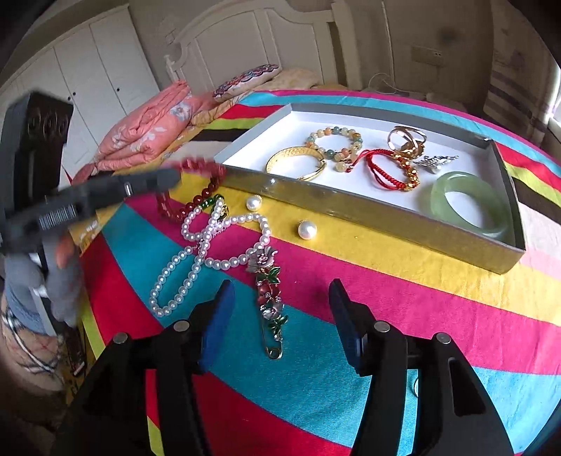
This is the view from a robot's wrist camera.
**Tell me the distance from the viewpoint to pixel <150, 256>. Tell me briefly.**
About 19.2cm from the camera.

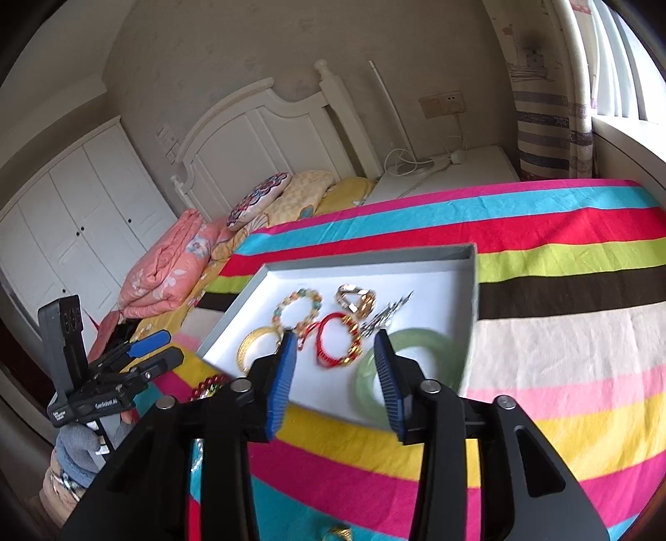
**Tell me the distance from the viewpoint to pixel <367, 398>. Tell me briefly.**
About 16.1cm from the camera.

